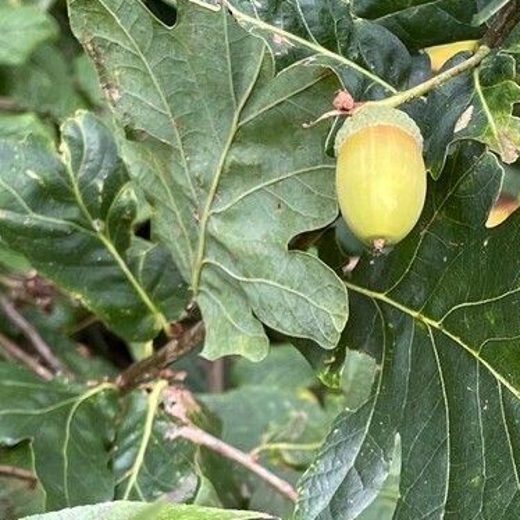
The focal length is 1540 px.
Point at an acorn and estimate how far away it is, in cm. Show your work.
Pixel: (380, 174)
Edges: (378, 106), (381, 248)
Span in the image = √((381 - 378)² + (248 - 106)²) = 142 px
True span ≈ 2.4 cm
Depth = focal length × true span / span in the image = 1540 × 2.4 / 142 = 26.0 cm
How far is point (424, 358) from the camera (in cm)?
29.1
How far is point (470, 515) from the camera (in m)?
0.280
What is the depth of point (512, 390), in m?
0.275
